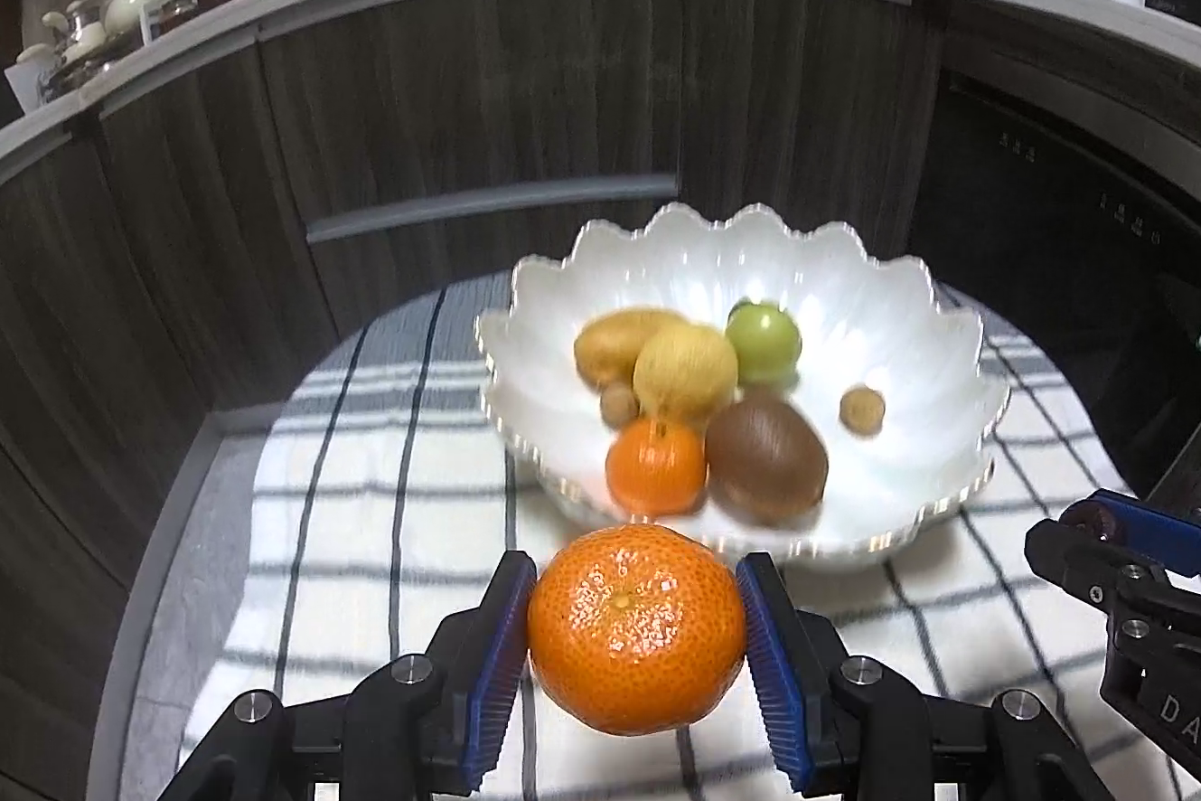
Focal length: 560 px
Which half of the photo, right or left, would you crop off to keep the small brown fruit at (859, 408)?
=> left
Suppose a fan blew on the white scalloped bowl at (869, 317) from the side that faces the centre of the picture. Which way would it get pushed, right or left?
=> right
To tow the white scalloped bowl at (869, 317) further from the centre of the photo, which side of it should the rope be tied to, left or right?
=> right
